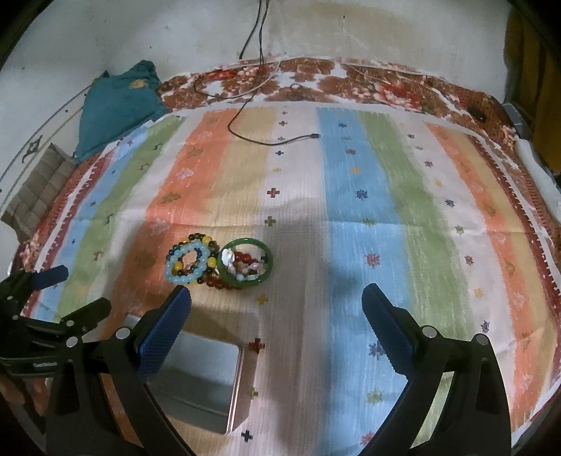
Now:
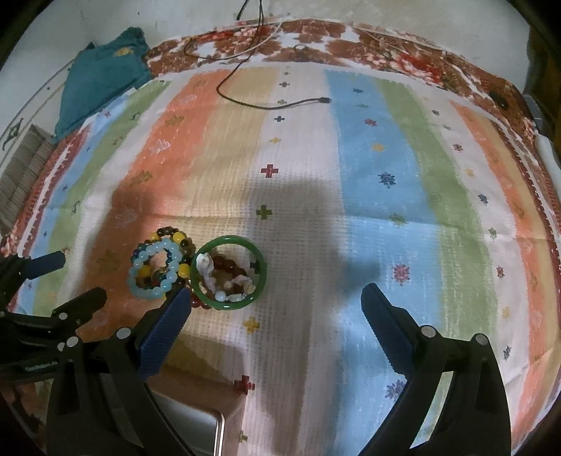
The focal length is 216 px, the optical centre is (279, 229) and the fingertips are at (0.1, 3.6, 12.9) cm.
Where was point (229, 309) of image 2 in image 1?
[246, 288]
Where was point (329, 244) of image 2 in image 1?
[317, 241]
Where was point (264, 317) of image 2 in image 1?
[271, 294]
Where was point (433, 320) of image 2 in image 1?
[404, 295]
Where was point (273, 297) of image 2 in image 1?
[278, 279]
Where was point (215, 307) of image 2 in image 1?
[235, 286]
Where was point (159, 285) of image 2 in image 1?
[192, 272]
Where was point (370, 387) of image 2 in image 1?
[355, 344]
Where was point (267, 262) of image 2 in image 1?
[273, 255]
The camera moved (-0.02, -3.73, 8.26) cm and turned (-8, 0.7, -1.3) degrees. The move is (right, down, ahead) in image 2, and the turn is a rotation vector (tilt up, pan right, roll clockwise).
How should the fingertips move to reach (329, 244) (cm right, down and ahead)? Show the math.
Same point in image 1: (317, 241)
Lens distortion: small
Corrected for the turn = (317, 241) rotated by (8, -0.7, 1.3) degrees = (314, 212)
Disparity in y = 212 − 244 = -32 px
Pixels from centre = 212 − 229 = -17 px
Depth = (focal length × move down − pixels from centre × move ahead) ÷ disparity = (216 × (-3.73) − (-17) × 8.26) ÷ (-32) = (-805.68 − (-140.42)) ÷ (-32) = -665.26 ÷ (-32) = 20.8 cm
Right of the camera = (x − centre x) × depth ÷ focal length = (329 − 279) × 20.8 ÷ 216 = 4.8 cm
Down from the camera = (y − centre y) × depth ÷ focal length = (244 − 229) × 20.8 ÷ 216 = 1.4 cm
Offset = (right, down, depth) − fingertips = (4.8, 1.4, 20.8) − (0.1, 3.6, 12.9) = (4.7, -2.2, 7.9) cm
Between the fingers? no
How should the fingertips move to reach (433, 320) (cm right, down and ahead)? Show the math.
Same point in image 1: (404, 295)
Lens distortion: too large to triangulate
Estimated depth ≈ 16.2 cm
Right of the camera ≈ 15.5 cm
Down from the camera ≈ 9.1 cm
Offset = (right, down, depth) − fingertips = (15.5, 9.1, 16.2) − (0.1, 3.6, 12.9) = (15.4, 5.5, 3.3) cm
Between the fingers? no
